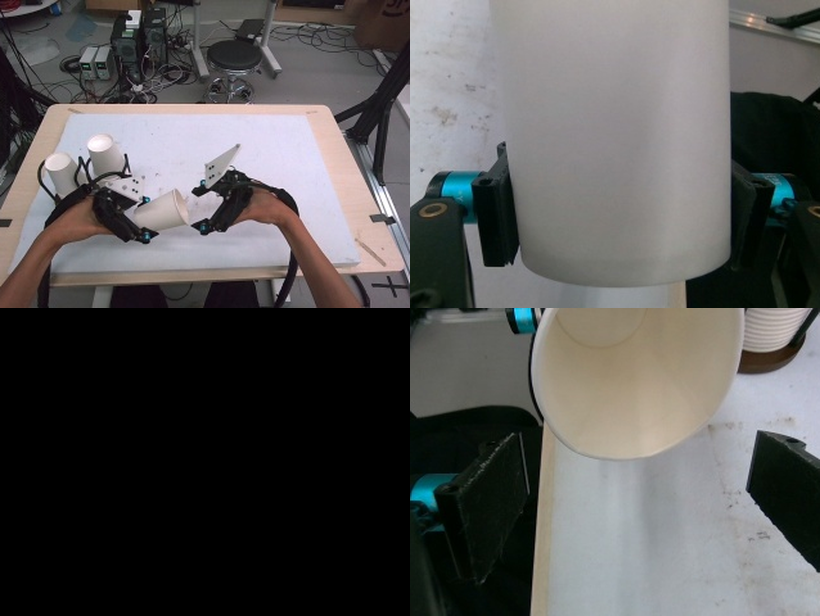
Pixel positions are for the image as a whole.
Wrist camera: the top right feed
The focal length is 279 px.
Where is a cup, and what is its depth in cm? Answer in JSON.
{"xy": [614, 140], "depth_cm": 6.6}
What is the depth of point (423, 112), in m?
0.211
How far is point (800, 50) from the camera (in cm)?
114.3
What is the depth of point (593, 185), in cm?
6.8
